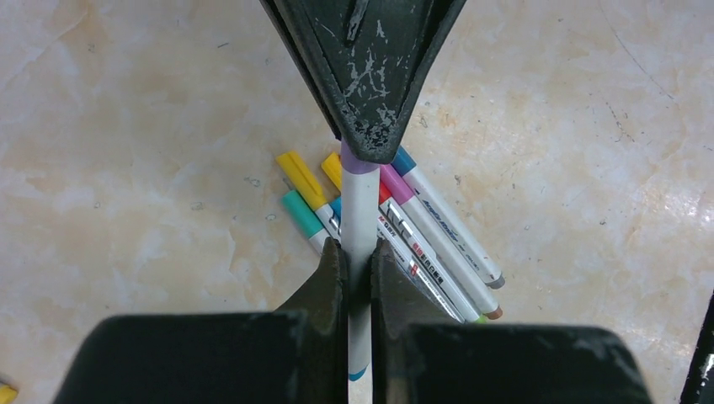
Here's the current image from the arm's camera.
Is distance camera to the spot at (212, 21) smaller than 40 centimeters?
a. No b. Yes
b
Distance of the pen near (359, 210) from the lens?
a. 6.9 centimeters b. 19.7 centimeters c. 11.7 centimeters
c
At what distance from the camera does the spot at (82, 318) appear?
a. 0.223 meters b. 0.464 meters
a
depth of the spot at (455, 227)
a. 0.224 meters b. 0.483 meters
a
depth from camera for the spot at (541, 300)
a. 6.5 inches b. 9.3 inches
b
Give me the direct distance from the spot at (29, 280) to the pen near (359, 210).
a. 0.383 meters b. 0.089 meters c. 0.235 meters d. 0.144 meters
c
